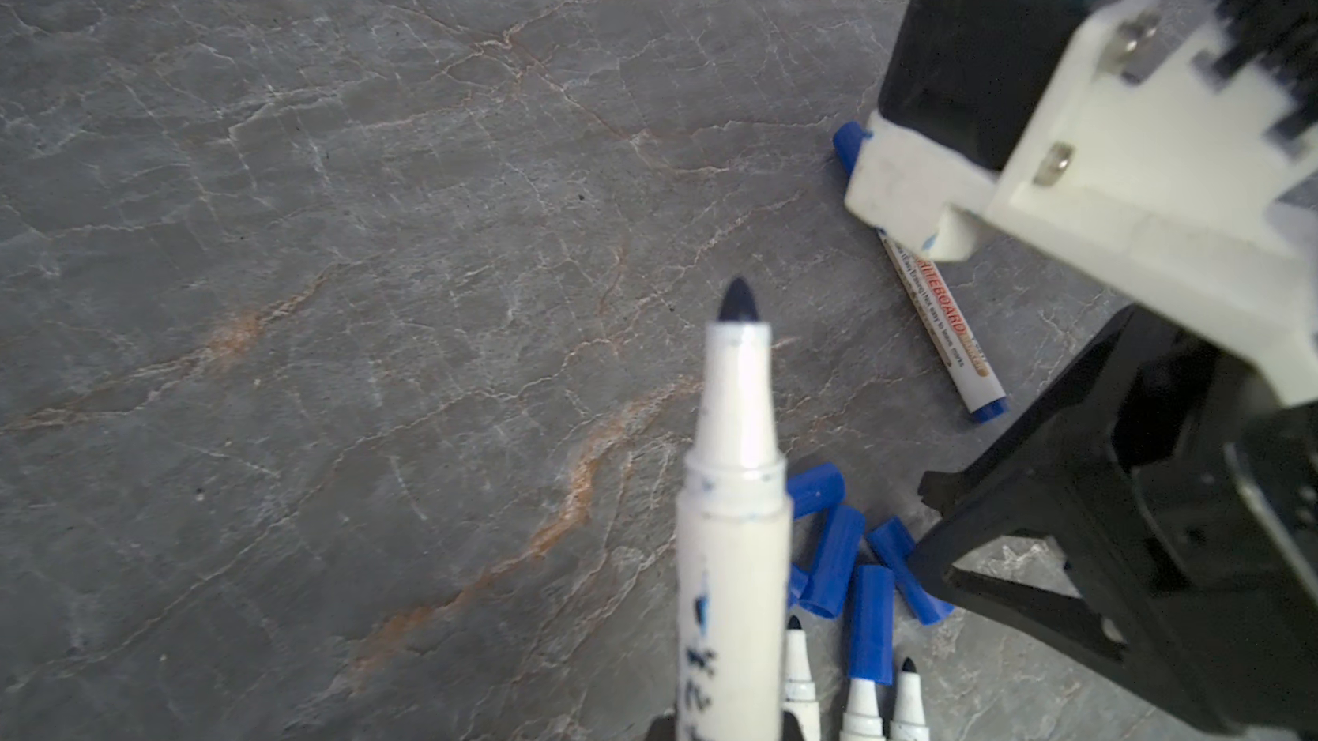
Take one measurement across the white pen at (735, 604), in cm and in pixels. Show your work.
Real size ≈ 1.2 cm
Edge pixels: (678, 602), (785, 606)
Size in the image = √((785 - 678)² + (606 - 602)²) = 107 px
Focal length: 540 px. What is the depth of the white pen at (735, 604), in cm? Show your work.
Distance = focal length × real size / size in the image = 540 × 1.2 / 107 = 6.1 cm
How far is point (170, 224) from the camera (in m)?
0.169
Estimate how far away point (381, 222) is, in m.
0.186
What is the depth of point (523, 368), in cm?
18.2
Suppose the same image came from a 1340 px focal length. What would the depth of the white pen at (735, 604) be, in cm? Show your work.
Distance = focal length × real size / size in the image = 1340 × 1.2 / 107 = 15.0 cm
